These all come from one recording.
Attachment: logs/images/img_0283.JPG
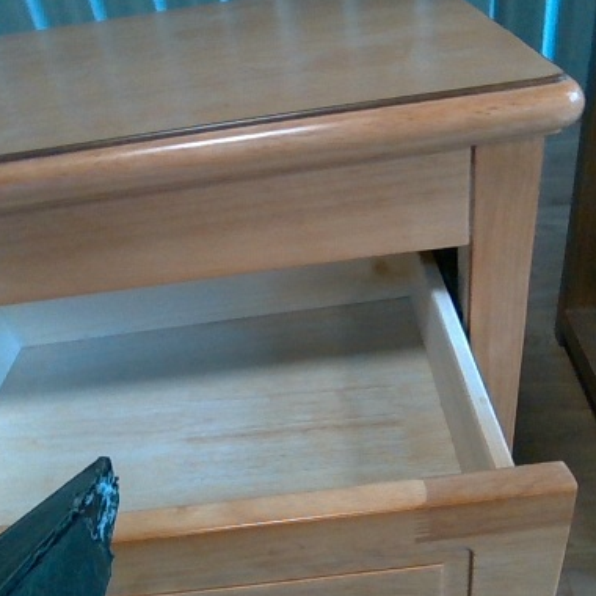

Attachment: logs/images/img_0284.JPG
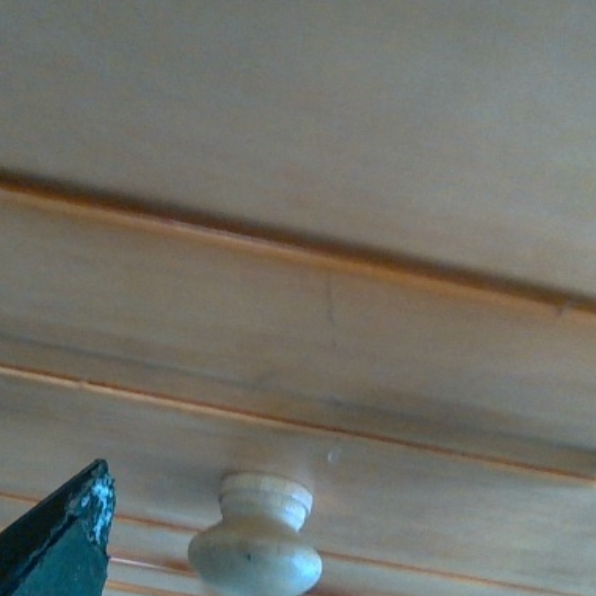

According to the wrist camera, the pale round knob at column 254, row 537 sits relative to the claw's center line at 1.3 centimetres down.
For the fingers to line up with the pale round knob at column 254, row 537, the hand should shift 1.7 centimetres left.
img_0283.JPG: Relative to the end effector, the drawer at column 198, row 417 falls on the left.
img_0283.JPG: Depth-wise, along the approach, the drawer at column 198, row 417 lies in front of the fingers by 26.9 centimetres.
